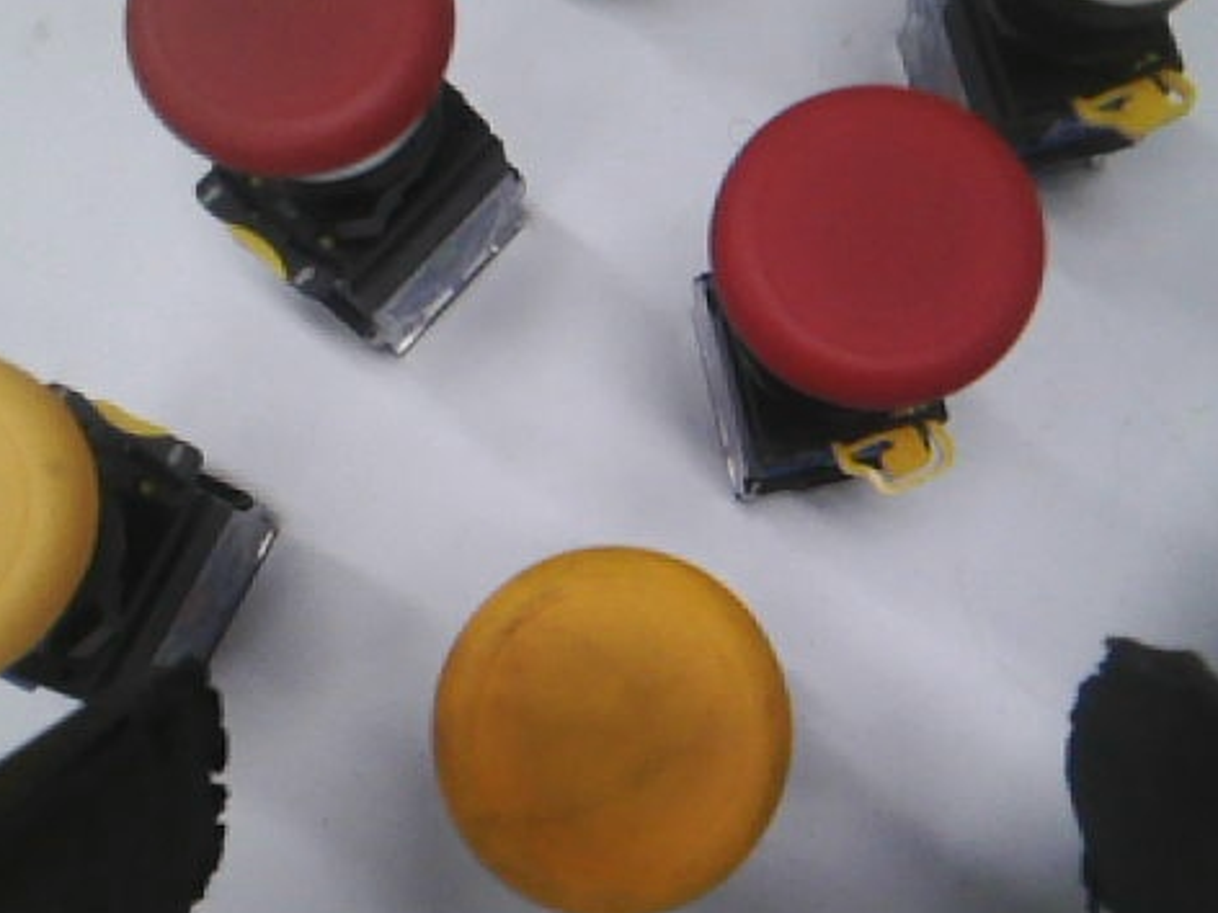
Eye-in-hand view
In this gripper camera view, is the yellow button at (x=612, y=733) narrow enough to fit between fingers that open to 0.07 m? Yep
Consider the red button at (x=878, y=238). Is the yellow button at (x=612, y=733) to its right or its left in the image? Left
width of the red button at (x=878, y=238) less than 0.09 m? Yep
Assuming the yellow button at (x=612, y=733) stays put, should the red button at (x=878, y=238) be carried down or up in the picture to reach it? Down
